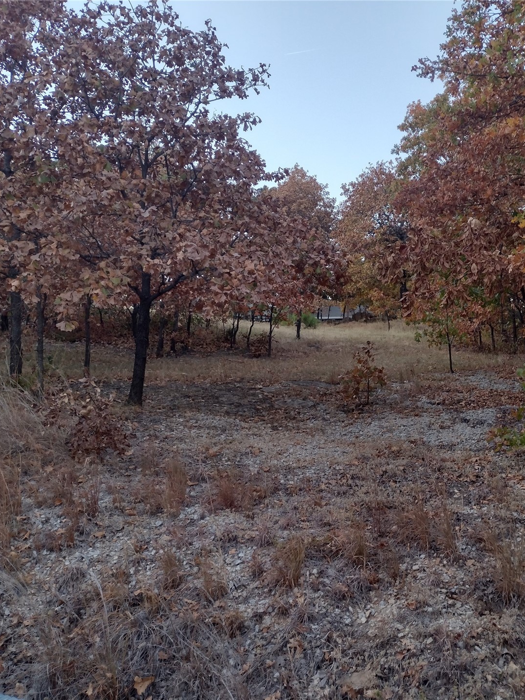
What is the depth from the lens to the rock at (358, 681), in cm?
340.0
